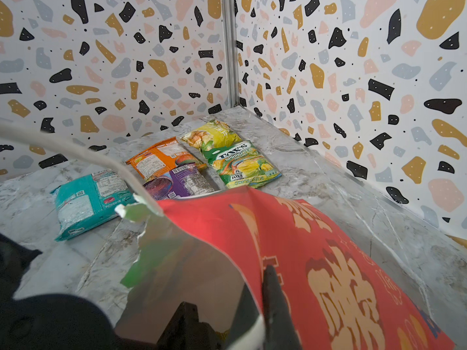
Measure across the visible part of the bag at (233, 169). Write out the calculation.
Real span ≈ 10.8 cm
Endpoints: (221, 179), (258, 151)
Span in the image = √((258 - 221)² + (179 - 151)²) = 46 px
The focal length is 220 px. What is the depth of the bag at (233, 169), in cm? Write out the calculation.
Depth = focal length · real span / span in the image = 220 · 10.8 / 46 = 51.7 cm
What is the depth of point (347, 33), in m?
0.46
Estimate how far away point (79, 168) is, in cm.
54.7
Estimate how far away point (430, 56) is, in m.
0.37
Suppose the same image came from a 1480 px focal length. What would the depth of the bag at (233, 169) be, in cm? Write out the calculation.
Depth = focal length · real span / span in the image = 1480 · 10.8 / 46 = 347.5 cm
